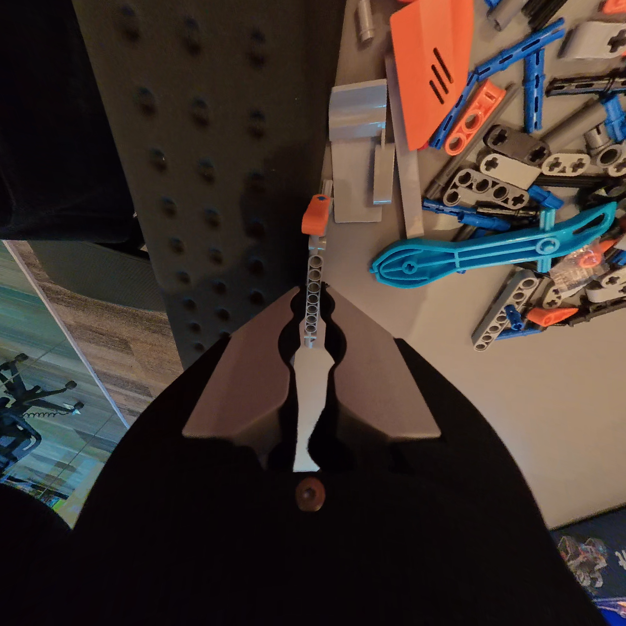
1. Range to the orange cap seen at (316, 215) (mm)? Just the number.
101
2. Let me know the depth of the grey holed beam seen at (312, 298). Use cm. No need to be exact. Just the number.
14
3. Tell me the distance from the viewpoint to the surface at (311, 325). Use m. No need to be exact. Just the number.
0.15
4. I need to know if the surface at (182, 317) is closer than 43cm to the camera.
Yes
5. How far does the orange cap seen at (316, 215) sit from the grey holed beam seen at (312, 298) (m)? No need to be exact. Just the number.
0.05
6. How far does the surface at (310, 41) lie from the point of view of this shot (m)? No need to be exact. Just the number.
0.09
